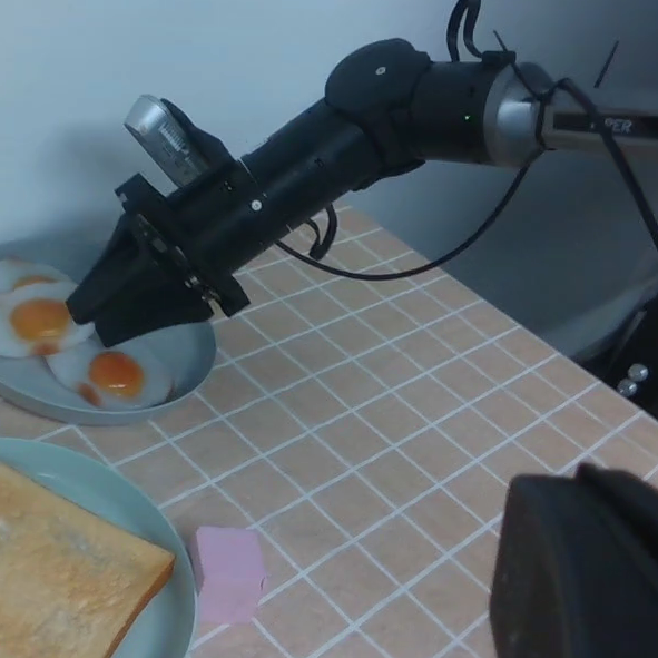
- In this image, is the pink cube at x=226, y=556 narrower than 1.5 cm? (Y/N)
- N
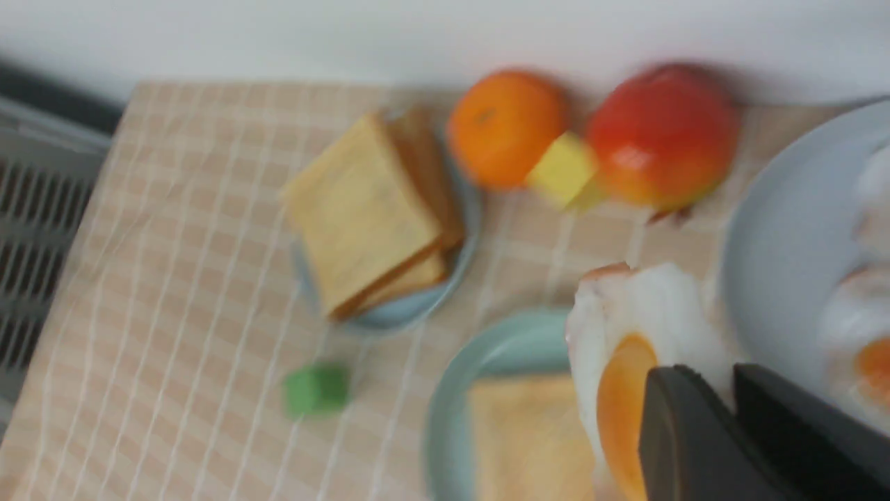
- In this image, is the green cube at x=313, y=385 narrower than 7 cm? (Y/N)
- Y
